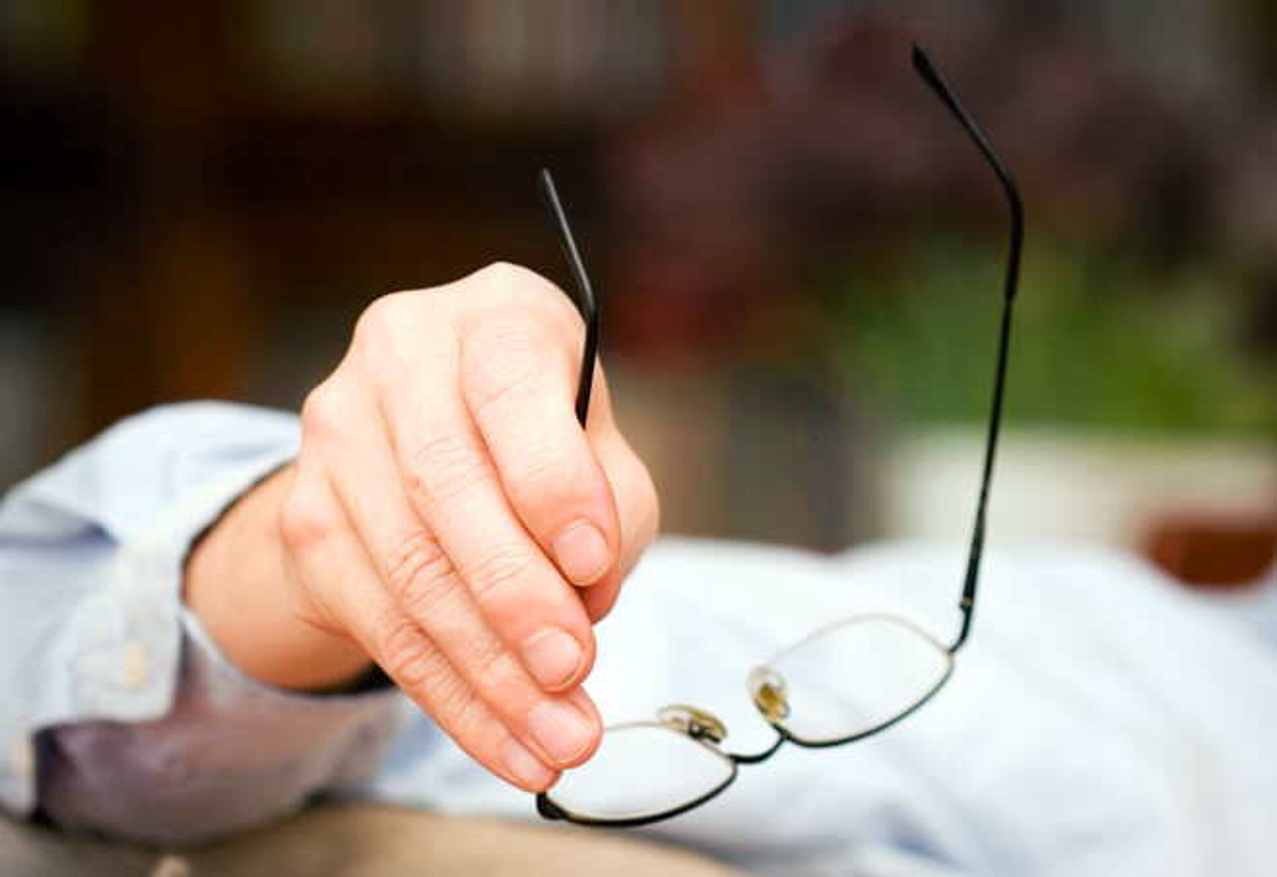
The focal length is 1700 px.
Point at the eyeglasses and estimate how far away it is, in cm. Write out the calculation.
Position in the image: (804, 674)
Endpoints: (676, 813), (990, 150)
Span in the image = sqrt((990 - 676)^2 + (813 - 150)^2) = 734 px
Real span: about 15.5 cm
Depth = focal length * real span / span in the image = 1700 * 15.5 / 734 = 35.9 cm
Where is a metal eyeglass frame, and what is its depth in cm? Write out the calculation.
Position in the image: (763, 674)
Endpoints: (705, 802), (938, 68)
Span in the image = sqrt((938 - 705)^2 + (802 - 68)^2) = 770 px
Real span: about 16.0 cm
Depth = focal length * real span / span in the image = 1700 * 16.0 / 770 = 35.3 cm
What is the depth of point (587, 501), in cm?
29.4
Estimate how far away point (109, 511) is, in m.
0.423
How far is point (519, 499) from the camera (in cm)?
29.7
